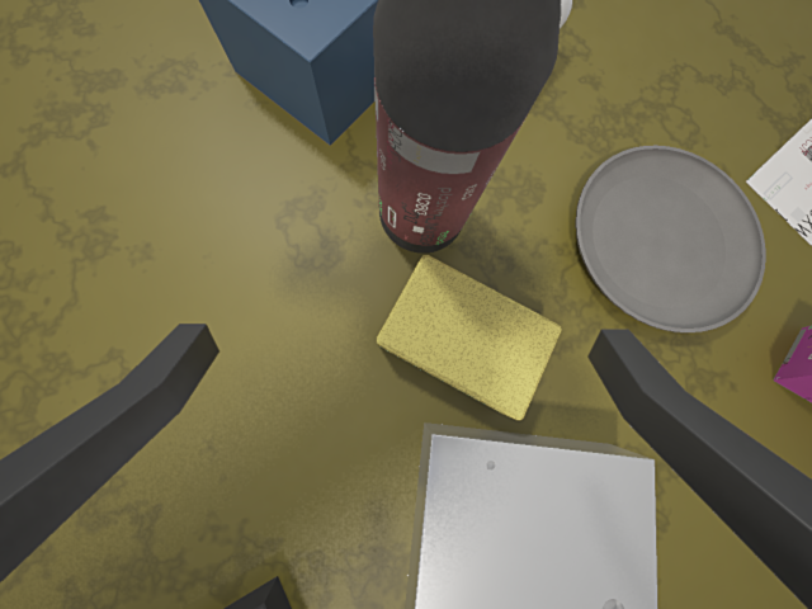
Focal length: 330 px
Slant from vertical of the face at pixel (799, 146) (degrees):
90°
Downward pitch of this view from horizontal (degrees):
79°
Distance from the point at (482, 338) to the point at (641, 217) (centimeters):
16 cm
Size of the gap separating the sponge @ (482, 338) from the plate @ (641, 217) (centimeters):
5 cm
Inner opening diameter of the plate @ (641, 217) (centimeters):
13 cm
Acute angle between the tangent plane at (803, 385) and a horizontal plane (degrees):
90°
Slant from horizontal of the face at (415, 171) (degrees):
90°
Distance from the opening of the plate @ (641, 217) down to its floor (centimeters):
1 cm
